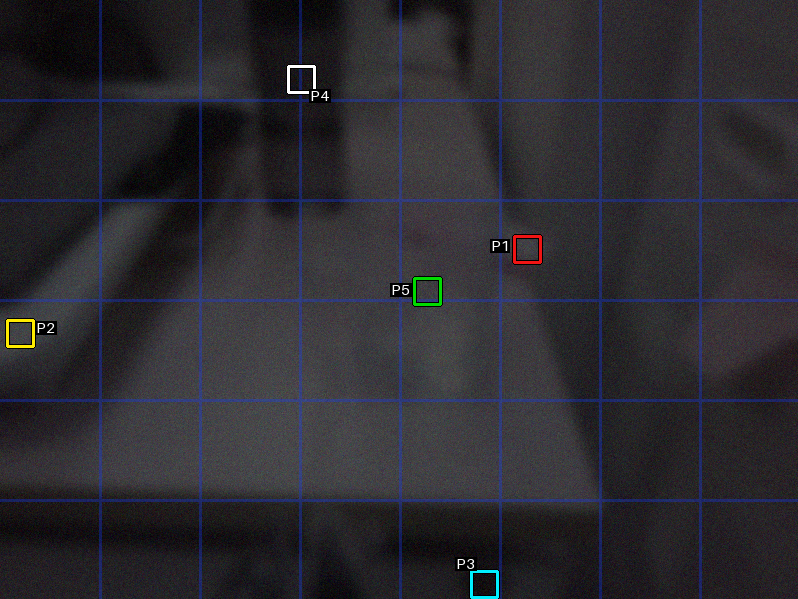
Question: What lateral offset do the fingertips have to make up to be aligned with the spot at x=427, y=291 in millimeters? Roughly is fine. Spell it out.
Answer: Right: forty millimetres.

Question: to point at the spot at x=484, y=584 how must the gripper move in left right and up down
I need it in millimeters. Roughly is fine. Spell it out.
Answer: Right: seventy-four millimetres; down: two hundred twenty-eight millimetres.

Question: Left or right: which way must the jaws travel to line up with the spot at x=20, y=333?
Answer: Left.

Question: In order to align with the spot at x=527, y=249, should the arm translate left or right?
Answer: Right.

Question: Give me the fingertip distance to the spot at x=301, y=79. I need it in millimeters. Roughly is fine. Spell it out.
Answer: Four hundred twenty-six millimetres.

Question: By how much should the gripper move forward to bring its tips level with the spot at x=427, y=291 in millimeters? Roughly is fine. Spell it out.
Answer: One hundred ninety-five millimetres.

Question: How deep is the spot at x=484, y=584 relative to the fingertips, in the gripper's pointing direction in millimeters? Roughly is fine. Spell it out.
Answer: One hundred fifty-seven millimetres.

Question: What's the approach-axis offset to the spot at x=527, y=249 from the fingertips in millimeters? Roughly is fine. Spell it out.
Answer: Three hundred sixty-two millimetres.

